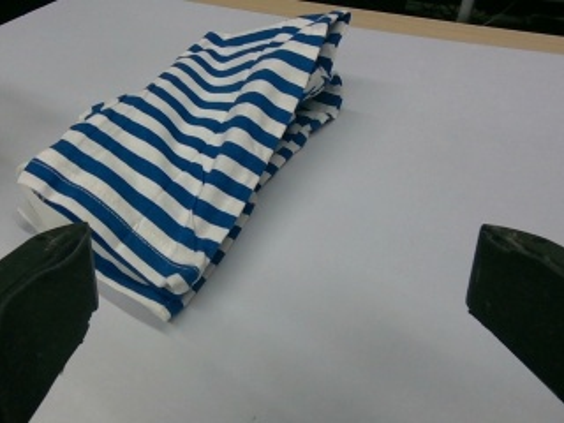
Can you tell how far the spot at (404, 386) is from the camera? I need it in centimetres. Return JSON.

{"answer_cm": 16.4}

how about the spot at (182, 288), is it farther than 10 centimeters from the camera
Return JSON.

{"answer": true}

So how far is the spot at (182, 288) from the spot at (346, 221)? I need it in centimetres. Return JSON.

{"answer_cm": 10.0}

The spot at (346, 221) — depth? I need it in centimetres. Return JSON.

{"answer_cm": 22.3}

Find which of the spot at (166, 356) and the spot at (36, 25) lies farther from the camera. Return JSON.

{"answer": "spot at (36, 25)"}

How far is the spot at (284, 369) from where the picture was taken? I need it in centimetres. Return JSON.

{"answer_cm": 16.8}

Quick one: depth of the spot at (261, 349)? I need it in centimetres. Return JSON.

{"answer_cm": 17.4}

